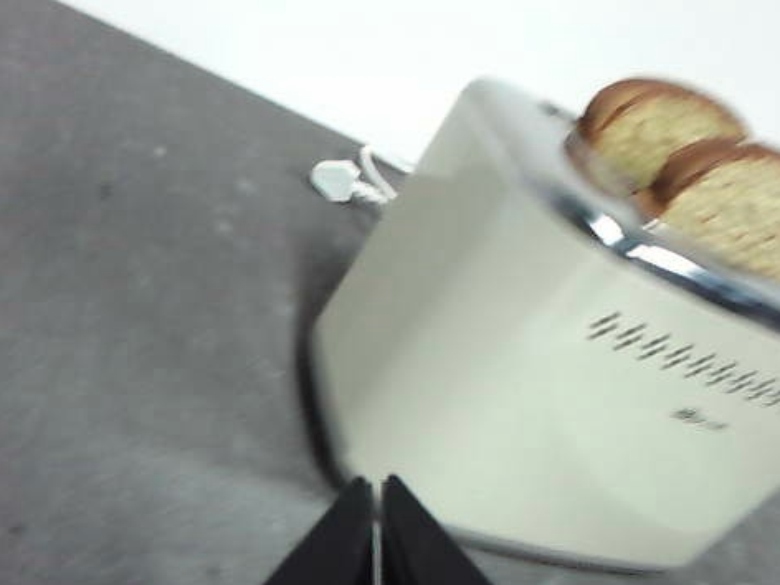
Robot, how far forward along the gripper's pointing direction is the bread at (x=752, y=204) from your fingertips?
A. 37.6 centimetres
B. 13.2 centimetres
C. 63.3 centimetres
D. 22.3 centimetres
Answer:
D
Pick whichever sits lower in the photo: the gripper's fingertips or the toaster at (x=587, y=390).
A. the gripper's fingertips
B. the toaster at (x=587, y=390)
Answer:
A
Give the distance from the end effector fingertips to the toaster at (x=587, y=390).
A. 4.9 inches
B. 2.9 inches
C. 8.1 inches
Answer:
C
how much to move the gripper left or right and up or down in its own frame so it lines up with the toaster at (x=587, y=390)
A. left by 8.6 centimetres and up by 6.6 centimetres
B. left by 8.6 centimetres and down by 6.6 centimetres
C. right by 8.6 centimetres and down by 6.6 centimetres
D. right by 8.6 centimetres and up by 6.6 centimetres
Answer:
C
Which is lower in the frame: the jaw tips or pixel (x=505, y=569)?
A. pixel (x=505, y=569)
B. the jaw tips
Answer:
A
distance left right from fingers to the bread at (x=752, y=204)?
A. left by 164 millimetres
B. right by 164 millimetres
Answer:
B
